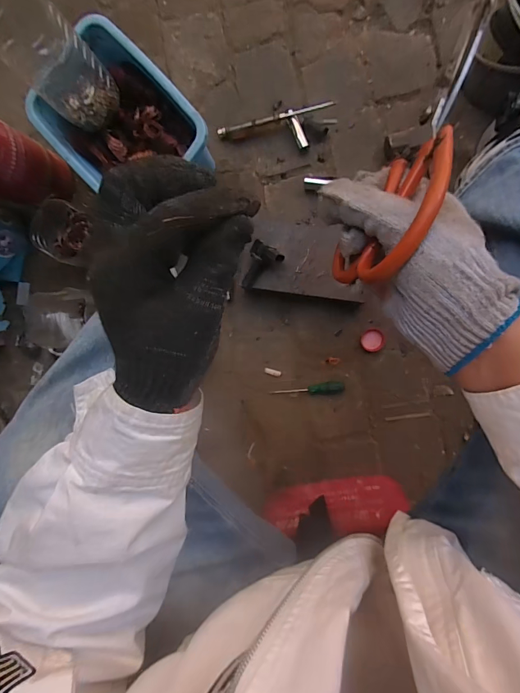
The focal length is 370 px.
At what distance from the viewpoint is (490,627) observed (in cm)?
20.0

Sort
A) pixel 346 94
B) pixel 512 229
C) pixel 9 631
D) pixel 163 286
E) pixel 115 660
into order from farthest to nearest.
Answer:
pixel 346 94 → pixel 512 229 → pixel 115 660 → pixel 9 631 → pixel 163 286

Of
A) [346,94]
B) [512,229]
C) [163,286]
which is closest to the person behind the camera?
[163,286]

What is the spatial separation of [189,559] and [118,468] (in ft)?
0.594

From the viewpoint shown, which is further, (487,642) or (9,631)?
(9,631)

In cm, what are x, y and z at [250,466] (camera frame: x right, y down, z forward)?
(-2.0, 24.5, 75.9)

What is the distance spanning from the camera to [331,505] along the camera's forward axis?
56.7 centimetres

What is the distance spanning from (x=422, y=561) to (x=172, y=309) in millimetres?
250

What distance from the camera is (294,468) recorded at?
760 millimetres

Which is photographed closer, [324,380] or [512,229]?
[512,229]

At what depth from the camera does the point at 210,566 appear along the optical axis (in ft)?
1.190

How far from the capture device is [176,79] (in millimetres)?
686

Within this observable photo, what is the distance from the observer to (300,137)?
0.654 metres

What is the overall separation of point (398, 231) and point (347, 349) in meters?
0.499

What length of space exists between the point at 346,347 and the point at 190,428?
50.8 cm

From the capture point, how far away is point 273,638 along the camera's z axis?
0.212 m

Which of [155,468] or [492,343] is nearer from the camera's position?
[492,343]

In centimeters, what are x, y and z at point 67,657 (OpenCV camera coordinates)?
(-12.8, 20.7, 24.8)

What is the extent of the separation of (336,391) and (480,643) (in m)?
0.531

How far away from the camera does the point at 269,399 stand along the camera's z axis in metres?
0.743

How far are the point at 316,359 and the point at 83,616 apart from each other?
1.801 feet

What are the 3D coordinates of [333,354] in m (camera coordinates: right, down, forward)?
(0.142, 0.016, 0.715)

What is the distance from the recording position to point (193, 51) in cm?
67.9
